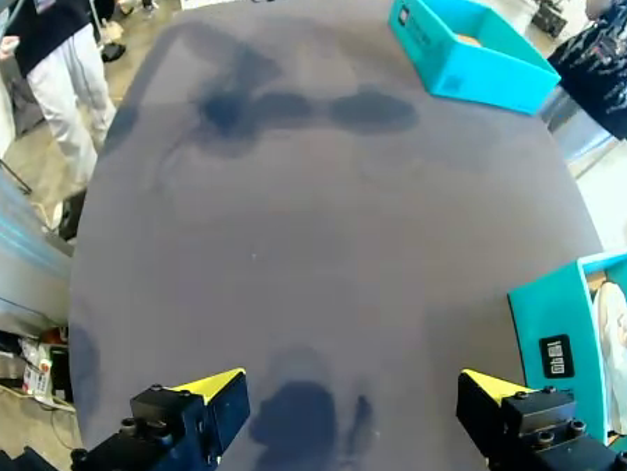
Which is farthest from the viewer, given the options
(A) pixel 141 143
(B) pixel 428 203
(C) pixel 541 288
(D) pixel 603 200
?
(D) pixel 603 200

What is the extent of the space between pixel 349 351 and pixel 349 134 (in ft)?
1.060

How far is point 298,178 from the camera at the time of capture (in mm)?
410

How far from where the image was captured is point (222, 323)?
324 millimetres

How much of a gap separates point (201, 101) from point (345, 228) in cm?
36.4

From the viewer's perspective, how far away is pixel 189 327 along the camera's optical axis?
0.320 metres

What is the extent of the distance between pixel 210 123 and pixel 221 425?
47.4cm

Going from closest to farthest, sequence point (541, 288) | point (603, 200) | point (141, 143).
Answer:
point (541, 288), point (141, 143), point (603, 200)

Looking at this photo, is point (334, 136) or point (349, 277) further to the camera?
point (334, 136)

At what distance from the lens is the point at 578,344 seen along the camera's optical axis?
0.686 ft

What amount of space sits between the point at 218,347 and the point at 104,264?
217 millimetres

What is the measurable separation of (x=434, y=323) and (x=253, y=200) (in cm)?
28.6

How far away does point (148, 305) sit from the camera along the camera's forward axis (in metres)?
0.328

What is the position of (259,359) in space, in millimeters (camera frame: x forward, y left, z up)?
(308, 65, -138)

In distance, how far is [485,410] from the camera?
0.072 meters

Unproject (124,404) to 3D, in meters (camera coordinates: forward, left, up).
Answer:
(0.272, 0.251, -0.200)

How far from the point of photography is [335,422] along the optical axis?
0.280 meters

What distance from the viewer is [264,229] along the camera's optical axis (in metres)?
0.375

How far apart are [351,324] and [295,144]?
275 millimetres

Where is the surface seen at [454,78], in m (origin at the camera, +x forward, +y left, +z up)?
(0.469, -0.259, 0.316)

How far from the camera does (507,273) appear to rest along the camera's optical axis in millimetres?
362

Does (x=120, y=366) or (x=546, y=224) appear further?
(x=546, y=224)

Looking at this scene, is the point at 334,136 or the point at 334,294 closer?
the point at 334,294
